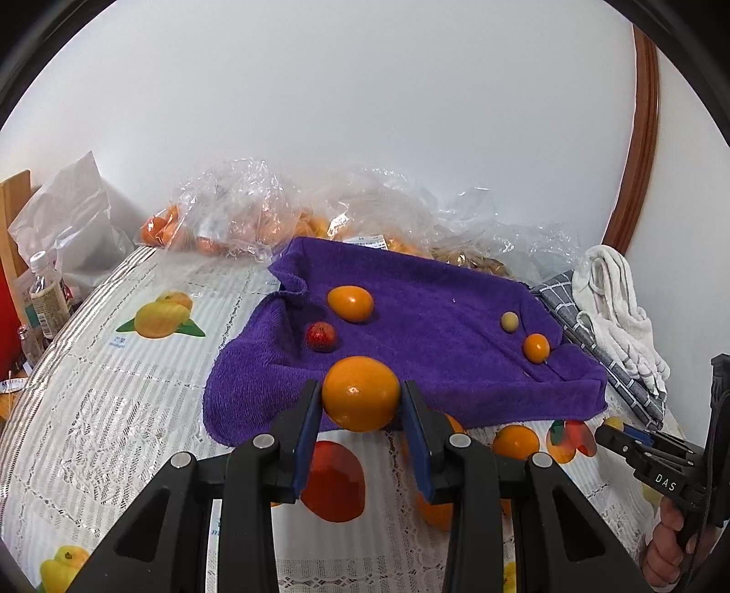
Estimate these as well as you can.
> If I'm looking through this camera, how far away is the orange at pixel (361, 392)? Answer in cm. Number only.
10.5
> If I'm looking through this camera, how far away is the purple towel at pixel (434, 319)? Answer in cm. Number only.
29.1
> If I'm looking through this camera, how far away is the spot at (378, 427)? Answer in cm. Number only.
11.0
